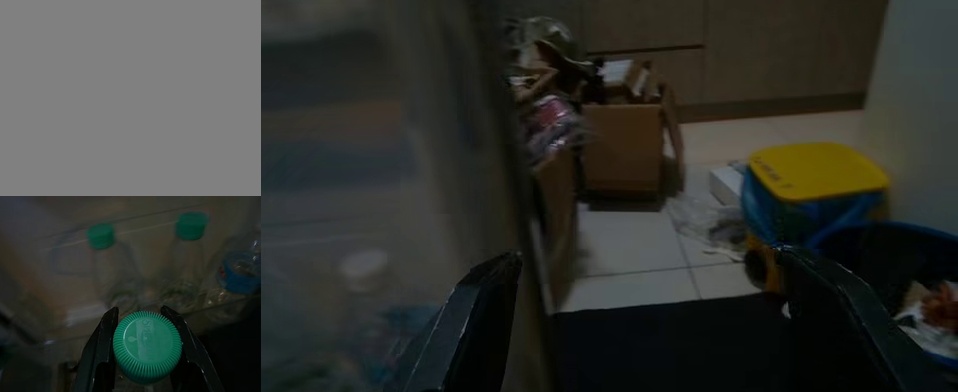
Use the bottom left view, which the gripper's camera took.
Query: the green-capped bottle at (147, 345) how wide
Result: About 1.2 inches across.
